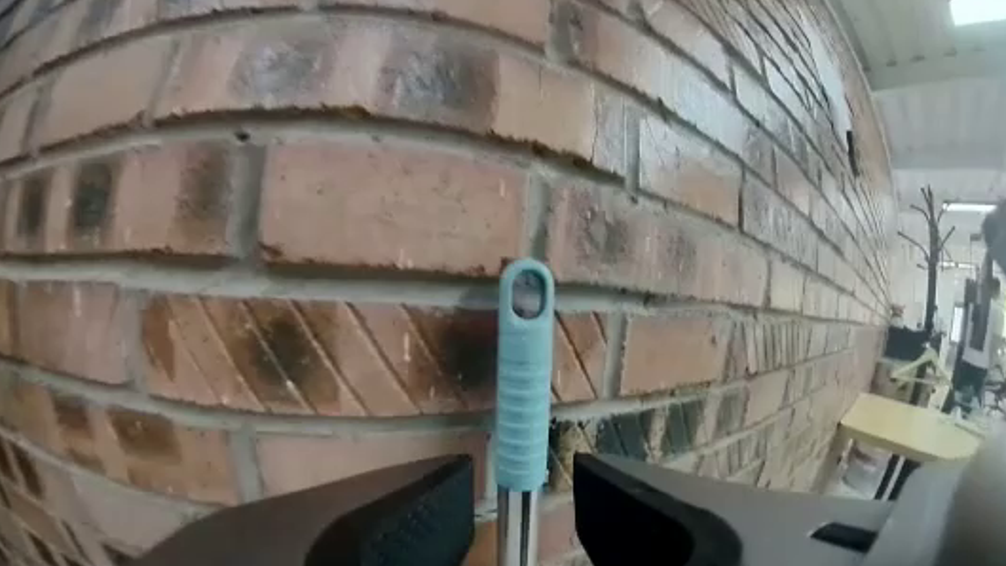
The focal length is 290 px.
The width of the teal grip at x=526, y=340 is 0.02 m.
